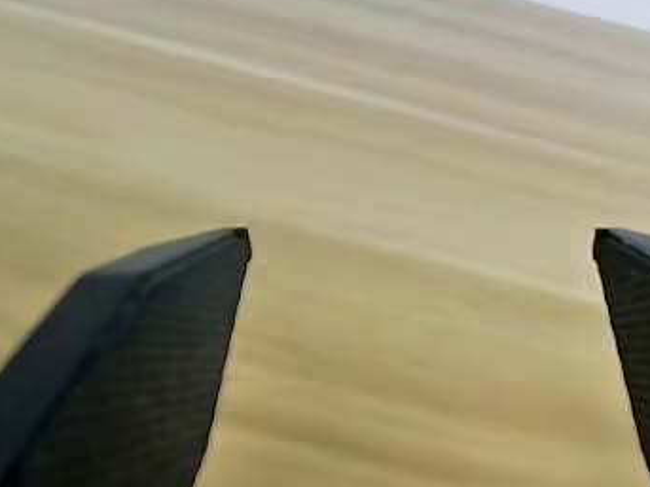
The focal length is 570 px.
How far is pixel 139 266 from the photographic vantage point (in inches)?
2.98

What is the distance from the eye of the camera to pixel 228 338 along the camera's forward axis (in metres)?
0.098

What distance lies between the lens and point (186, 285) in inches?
3.12

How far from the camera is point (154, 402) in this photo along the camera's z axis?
0.241ft

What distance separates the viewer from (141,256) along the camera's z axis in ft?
0.263

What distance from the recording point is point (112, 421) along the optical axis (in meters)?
0.066

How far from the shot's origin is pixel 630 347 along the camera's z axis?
0.085 m

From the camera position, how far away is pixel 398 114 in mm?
279

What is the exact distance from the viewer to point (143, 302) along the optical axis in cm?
6.9
